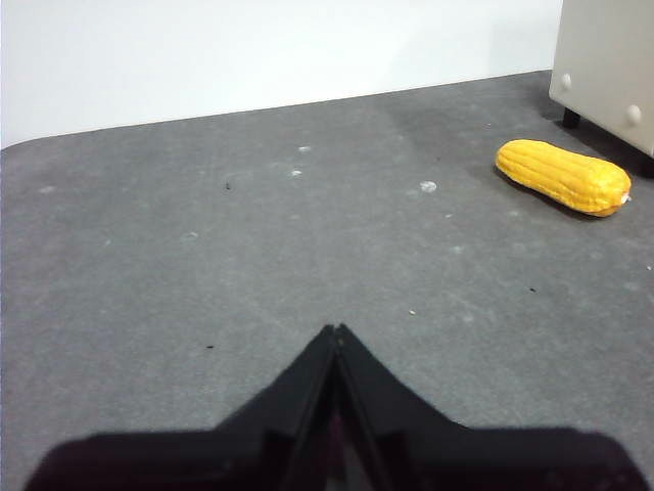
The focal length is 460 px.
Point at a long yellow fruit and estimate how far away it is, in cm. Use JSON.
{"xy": [589, 184], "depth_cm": 36.6}
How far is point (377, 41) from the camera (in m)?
0.706
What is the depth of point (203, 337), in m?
0.308
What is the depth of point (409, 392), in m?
0.092
